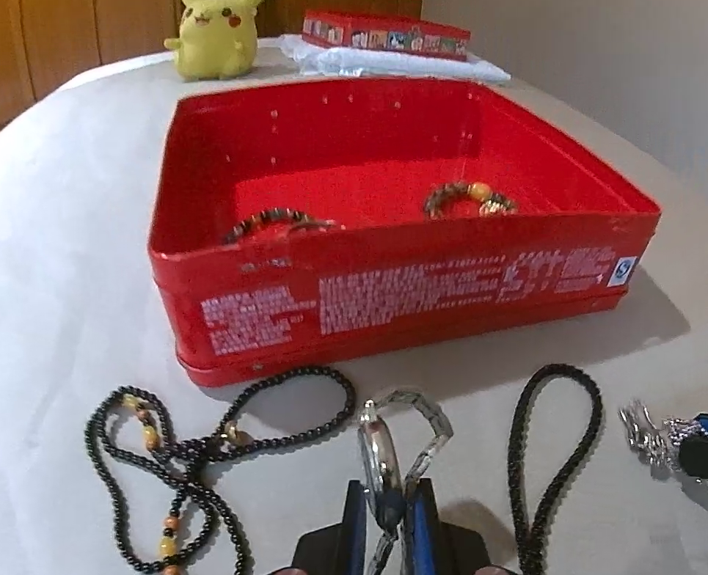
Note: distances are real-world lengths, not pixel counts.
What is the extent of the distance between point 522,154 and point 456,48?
20.66 inches

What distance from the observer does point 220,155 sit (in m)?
0.337

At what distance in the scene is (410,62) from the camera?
65.7 centimetres

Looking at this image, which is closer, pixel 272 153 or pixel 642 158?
pixel 272 153

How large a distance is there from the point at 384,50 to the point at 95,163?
50.3cm

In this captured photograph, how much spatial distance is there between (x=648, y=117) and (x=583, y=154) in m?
1.069

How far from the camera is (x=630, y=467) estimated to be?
154mm

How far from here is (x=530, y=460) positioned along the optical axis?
0.158 meters

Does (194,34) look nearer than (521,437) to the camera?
No

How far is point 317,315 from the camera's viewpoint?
0.578 feet

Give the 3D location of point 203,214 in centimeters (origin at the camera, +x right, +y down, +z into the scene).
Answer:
(-9.4, -4.8, 27.1)

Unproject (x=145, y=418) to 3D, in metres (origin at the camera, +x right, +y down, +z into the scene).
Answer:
(-0.087, 0.050, 0.166)

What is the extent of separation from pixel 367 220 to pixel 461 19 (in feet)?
7.157

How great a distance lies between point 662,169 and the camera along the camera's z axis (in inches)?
18.96

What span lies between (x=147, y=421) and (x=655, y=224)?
26.3 cm

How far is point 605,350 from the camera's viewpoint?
8.23 inches

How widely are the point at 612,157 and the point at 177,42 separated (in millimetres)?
630

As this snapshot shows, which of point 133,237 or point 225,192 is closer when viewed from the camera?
point 133,237

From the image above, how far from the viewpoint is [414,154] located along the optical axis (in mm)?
378

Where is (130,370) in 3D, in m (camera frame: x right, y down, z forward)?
(-0.104, 0.034, 0.188)

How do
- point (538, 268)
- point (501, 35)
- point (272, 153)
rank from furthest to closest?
point (501, 35), point (272, 153), point (538, 268)

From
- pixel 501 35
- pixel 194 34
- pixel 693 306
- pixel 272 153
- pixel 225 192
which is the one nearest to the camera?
pixel 693 306

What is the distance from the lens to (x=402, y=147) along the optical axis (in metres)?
0.375
